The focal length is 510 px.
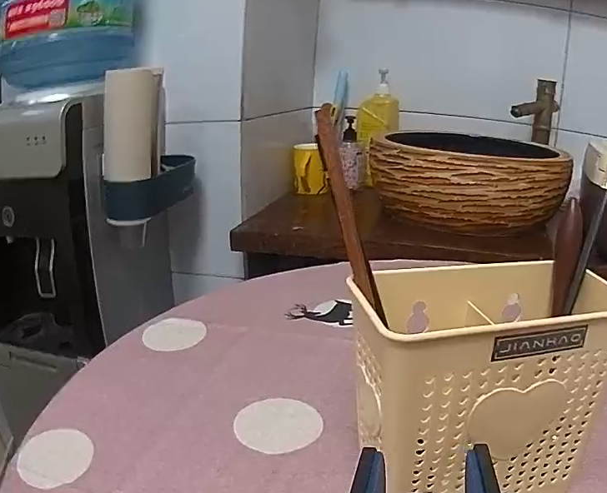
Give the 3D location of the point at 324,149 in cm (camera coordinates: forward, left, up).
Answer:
(23.9, -0.9, 4.6)

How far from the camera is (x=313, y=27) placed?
1.155 meters

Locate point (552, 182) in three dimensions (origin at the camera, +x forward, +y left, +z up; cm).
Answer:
(78.1, -40.7, 11.8)

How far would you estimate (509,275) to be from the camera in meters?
0.273

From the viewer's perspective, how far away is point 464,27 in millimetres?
1080

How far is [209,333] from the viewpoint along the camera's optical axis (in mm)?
527

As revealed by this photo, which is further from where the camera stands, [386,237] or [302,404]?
[386,237]

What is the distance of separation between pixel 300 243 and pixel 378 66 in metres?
0.560

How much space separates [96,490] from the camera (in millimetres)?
313

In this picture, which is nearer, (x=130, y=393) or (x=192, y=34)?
(x=130, y=393)

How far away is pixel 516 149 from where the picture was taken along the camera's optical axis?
3.299 ft

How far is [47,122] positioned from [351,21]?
76.6 cm

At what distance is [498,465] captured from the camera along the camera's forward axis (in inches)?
9.25

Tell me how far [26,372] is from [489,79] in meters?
1.150

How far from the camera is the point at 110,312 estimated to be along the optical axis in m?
0.828

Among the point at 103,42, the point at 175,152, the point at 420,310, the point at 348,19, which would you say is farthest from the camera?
the point at 348,19

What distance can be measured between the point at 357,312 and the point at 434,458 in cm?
8.0

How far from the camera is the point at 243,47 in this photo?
0.849 m

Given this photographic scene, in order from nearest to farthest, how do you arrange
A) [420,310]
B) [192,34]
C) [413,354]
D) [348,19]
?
[413,354], [420,310], [192,34], [348,19]

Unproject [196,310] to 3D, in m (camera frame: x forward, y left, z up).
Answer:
(0.578, 0.124, -0.069)

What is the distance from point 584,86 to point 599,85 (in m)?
0.035

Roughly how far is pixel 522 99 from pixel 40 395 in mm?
1193

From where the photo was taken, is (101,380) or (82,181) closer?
(101,380)
